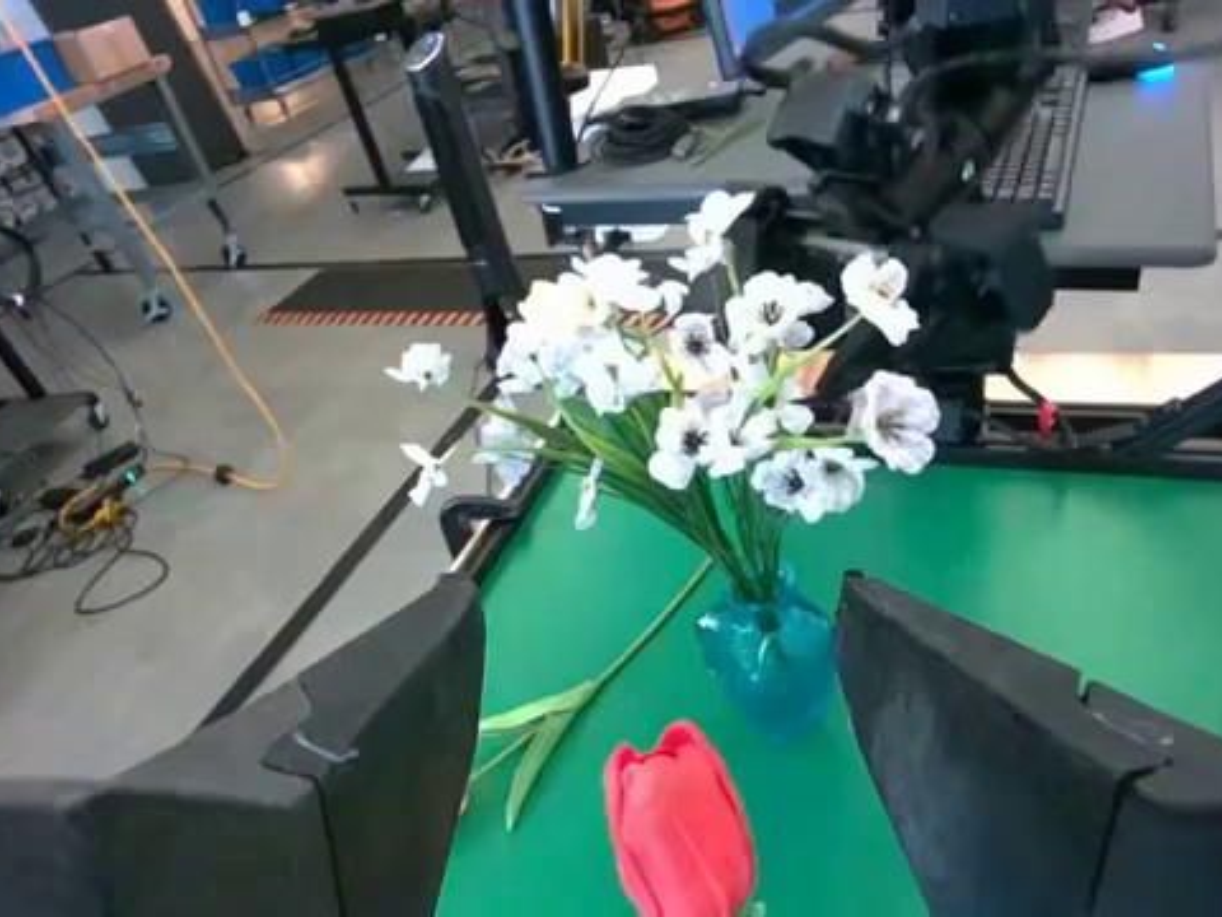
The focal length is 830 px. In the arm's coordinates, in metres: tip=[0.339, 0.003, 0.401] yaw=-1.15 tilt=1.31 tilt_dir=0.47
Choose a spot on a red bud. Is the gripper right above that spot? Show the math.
Red bud: at (681, 816)
Going straight down, the gripper lands: below the picture
Error right in the picture: about -0.008 m
Error up in the picture: about 0.026 m
Picture right, in the arm's axes = (cos(yaw), sin(yaw)) = (cos(-1.15), sin(-1.15)) = (0.408, -0.913)
Picture up, in the arm's axes = (-sin(yaw), cos(yaw)) = (0.913, 0.408)
Move = error right * picture right + error up * picture up = -0.008 * (0.408, -0.913) + 0.026 * (0.913, 0.408) = (0.020, 0.018) m
Target = tip + move = (0.339, 0.003) + (0.020, 0.018) = (0.359, 0.021) m
Length of the move = sqrt(0.020^2 + 0.018^2) = 0.027 m
Lined up (within 0.02 m)? 0.027 >= 0.02, so no
